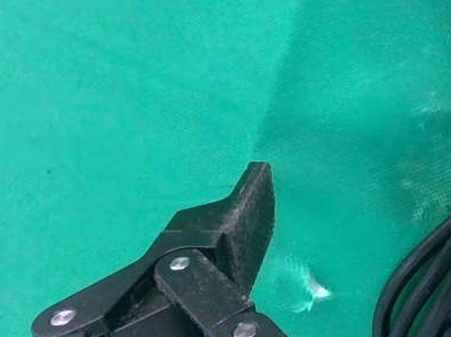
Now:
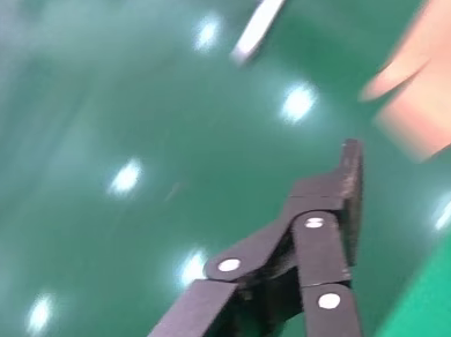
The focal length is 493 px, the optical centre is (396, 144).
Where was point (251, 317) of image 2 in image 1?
on the gripper
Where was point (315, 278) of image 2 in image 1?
on the gripper
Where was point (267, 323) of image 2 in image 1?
on the gripper
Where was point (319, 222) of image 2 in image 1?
on the gripper
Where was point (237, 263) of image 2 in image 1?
on the gripper
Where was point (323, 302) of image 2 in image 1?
on the gripper
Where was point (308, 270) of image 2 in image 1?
on the gripper
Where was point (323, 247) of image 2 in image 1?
on the gripper
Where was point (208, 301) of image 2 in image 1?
on the gripper
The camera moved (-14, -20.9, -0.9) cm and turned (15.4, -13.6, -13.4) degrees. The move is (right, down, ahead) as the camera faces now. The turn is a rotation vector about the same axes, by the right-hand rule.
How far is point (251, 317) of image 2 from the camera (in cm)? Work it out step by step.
Same point in image 1: it moves with the camera, so can't triangulate
Estimated depth ≈ 10.2 cm
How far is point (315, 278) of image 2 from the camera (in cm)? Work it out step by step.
Same point in image 1: it moves with the camera, so can't triangulate
Estimated depth ≈ 9.7 cm
